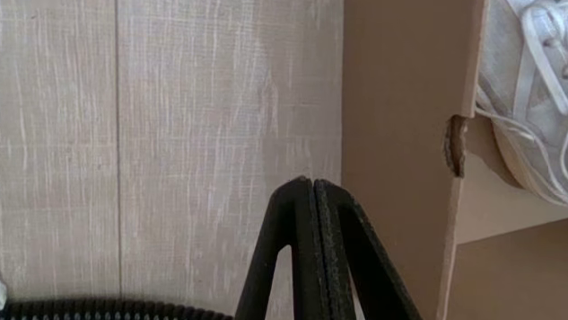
Question: closer to camera: the surface at [528, 207] or the surface at [81, 15]? Tell me briefly.
Answer: The surface at [81, 15], it seems.

Question: How far back from the lens is the surface at [553, 103]? Answer in a sentence.
Answer: It's 31.2 cm away.

Question: Which one is less deep in the scene, the surface at [98, 255] or the surface at [437, 138]? Answer in a sentence.
Answer: The surface at [437, 138] sits closer.

Question: Camera distance of the surface at [335, 317]? Tell me briefly.
Answer: Estimated at 8.7 cm.

Question: i need the depth for the surface at [502, 173]
Tell me briefly.
Answer: 38.9 cm from the camera.

